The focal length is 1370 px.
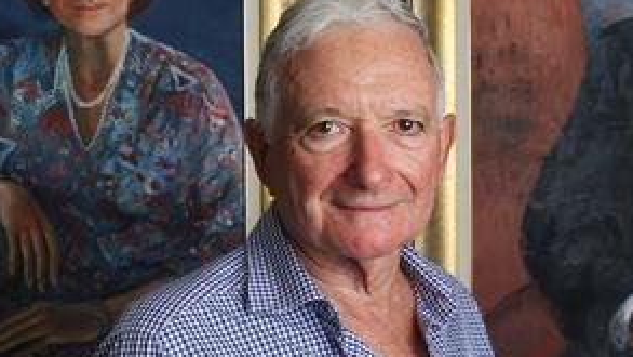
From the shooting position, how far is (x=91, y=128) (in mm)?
2125

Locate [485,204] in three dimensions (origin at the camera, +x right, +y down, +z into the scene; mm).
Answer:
(264, 40, 2137)

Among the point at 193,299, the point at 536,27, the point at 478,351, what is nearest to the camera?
the point at 193,299

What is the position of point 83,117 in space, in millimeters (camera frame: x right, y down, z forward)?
(-361, -94, 2125)

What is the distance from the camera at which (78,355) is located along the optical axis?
2140 mm

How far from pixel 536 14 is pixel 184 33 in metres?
0.55

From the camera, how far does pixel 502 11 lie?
83.3 inches

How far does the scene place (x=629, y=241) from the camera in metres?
2.12

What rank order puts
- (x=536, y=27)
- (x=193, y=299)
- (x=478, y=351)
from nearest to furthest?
(x=193, y=299) < (x=478, y=351) < (x=536, y=27)

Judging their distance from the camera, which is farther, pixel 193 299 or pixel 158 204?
pixel 158 204

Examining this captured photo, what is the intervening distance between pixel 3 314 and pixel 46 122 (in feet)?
1.00

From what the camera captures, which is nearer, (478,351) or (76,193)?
(478,351)

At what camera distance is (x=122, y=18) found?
6.96 ft

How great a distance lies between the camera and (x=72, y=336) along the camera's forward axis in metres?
2.13

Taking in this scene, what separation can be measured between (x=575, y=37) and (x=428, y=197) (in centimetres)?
72

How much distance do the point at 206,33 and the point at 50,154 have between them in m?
0.30

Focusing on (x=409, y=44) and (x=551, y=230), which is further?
(x=551, y=230)

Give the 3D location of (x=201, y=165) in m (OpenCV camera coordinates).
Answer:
(-0.18, -0.02, 2.13)

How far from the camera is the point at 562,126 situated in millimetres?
2123

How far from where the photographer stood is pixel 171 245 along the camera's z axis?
7.00ft

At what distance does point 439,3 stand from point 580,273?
0.47 meters

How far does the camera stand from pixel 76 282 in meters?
2.14

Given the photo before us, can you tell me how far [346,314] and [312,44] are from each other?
31 centimetres
